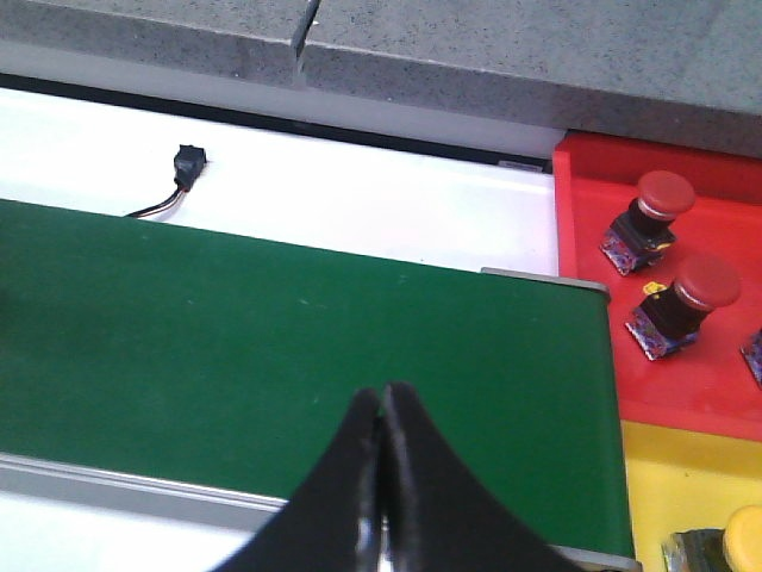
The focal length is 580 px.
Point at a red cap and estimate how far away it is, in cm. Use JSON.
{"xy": [707, 283], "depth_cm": 35.0}
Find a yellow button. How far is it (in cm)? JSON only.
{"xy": [742, 539], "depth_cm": 26.5}
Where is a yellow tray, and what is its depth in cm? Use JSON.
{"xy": [688, 479], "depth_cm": 35.5}
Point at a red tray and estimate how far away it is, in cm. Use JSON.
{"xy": [705, 390], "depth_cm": 39.1}
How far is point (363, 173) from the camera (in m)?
0.496
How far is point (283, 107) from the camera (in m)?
0.511
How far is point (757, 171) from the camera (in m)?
0.469
